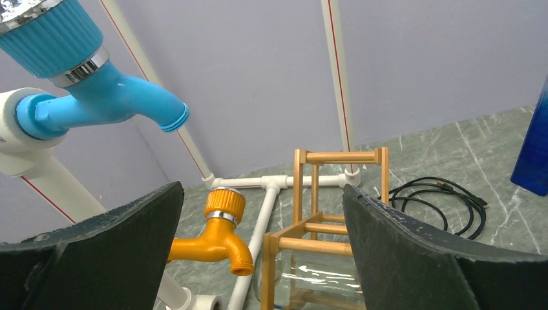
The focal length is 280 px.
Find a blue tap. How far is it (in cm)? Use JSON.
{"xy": [50, 35], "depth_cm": 11.4}
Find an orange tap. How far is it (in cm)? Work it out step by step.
Position in the image: (218, 245)
Edges: (211, 261), (227, 188)
Size in pixels = √((227 - 211)² + (261 - 188)²) = 75 px
Actual size ≈ 6.8 cm
Distance from the camera = focal length · actual size / size in pixels = 280 · 6.8 / 75 = 25.4 cm
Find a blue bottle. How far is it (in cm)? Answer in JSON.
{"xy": [530, 175], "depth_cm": 51.6}
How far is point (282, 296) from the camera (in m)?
0.35
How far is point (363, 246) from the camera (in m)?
0.12
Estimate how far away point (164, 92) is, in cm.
15.2
